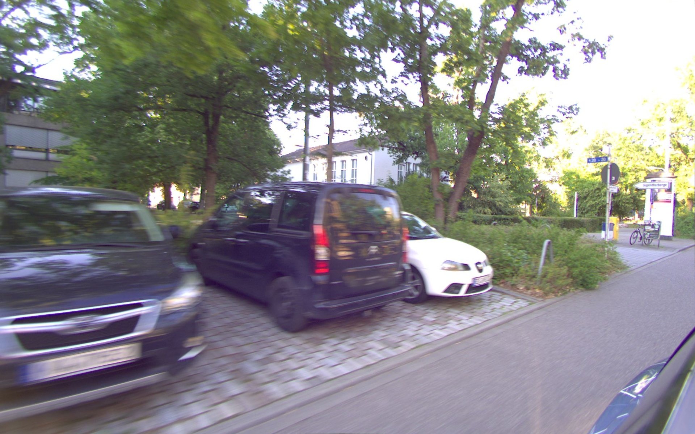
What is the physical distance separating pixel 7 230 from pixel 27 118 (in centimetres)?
3783

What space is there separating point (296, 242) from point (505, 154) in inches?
1558

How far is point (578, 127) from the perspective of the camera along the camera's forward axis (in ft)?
216

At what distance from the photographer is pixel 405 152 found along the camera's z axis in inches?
1286

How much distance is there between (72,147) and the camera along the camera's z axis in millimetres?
21931

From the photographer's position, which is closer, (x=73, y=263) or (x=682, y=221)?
(x=73, y=263)

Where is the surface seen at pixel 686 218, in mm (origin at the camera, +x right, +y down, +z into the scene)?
(27195, 434, 28435)

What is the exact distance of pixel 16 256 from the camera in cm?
261

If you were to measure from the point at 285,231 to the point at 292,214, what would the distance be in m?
0.22

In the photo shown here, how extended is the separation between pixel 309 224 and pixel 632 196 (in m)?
55.2

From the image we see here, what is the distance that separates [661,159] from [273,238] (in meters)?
43.7

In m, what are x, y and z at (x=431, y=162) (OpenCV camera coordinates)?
(2.43, -1.32, 9.83)

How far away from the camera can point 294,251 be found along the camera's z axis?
408 cm

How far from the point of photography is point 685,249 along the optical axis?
55.1 feet

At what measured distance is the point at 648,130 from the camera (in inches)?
1308

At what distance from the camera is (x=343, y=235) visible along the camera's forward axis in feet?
13.4

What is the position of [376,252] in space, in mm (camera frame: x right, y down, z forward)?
(407, 466, 4397)

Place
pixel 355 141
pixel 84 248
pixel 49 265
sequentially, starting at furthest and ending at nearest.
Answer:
pixel 355 141, pixel 84 248, pixel 49 265

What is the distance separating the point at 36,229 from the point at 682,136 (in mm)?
42817

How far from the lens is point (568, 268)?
23.4 ft

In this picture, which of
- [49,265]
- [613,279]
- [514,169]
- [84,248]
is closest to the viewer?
[49,265]

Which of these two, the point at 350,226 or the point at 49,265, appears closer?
the point at 49,265
